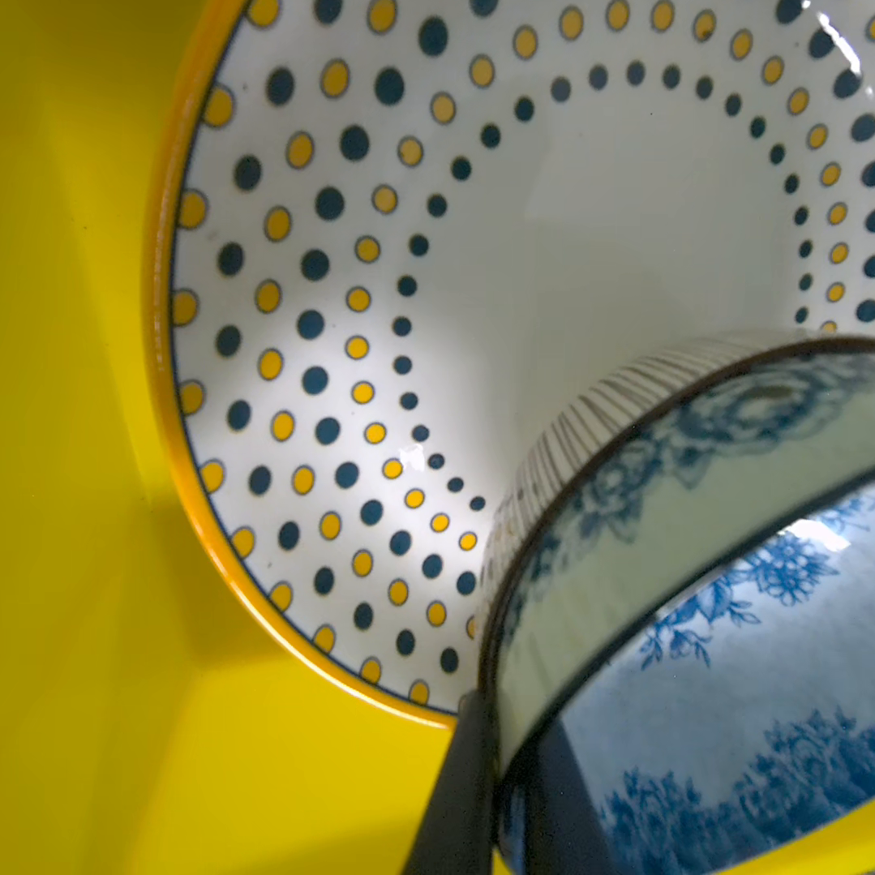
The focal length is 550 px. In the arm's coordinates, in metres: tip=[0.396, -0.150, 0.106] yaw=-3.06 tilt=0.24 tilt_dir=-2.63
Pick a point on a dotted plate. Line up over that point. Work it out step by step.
Dotted plate: pixel (551, 136)
Where the gripper would land: (446, 516)
Offset right in the image ~ 0.026 m
Offset up in the image ~ 0.089 m
Image right, in the arm's axes = (cos(yaw), sin(yaw)) = (cos(-3.06), sin(-3.06)) = (-0.997, -0.082)
Image up, in the arm's axes = (-sin(yaw), cos(yaw)) = (0.082, -0.997)
Move = offset right * image right + offset up * image up = 0.026 * (-0.997, -0.082) + 0.089 * (0.082, -0.997) = (-0.019, -0.091) m
New position = tip + move = (0.396, -0.150) + (-0.019, -0.091) = (0.377, -0.241) m
Distance to move = sqrt((-0.019)**2 + (-0.091)**2) = 0.093 m
Lined up to begin with (within 0.02 m)? 0.093 >= 0.02, so no
